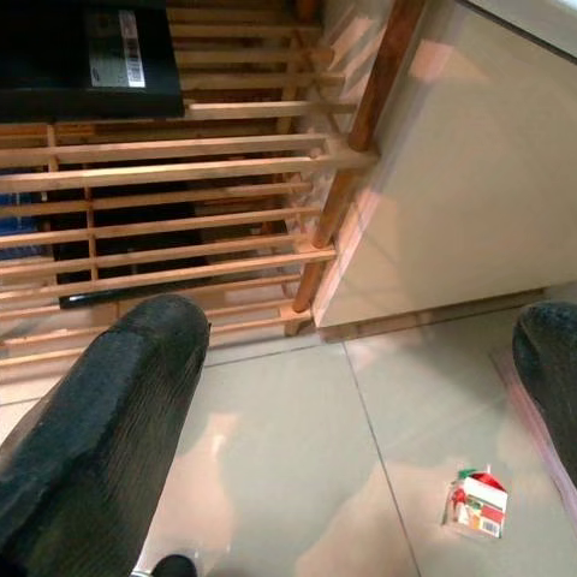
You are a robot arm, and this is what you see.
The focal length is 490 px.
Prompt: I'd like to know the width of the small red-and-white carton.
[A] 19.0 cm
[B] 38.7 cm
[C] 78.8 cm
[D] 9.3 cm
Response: D

